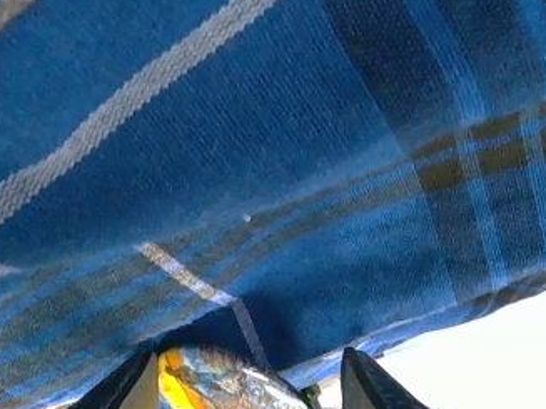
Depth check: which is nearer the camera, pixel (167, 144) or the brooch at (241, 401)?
It looks like pixel (167, 144) is nearer.
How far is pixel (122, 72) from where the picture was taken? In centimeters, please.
Maybe 6.3 centimeters.
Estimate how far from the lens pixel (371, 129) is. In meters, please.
Depth: 0.080 meters.
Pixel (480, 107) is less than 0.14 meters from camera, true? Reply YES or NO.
YES
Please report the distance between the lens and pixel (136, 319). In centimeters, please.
Somewhere near 12.7 centimeters.
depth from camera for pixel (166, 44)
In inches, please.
2.5 inches from the camera.
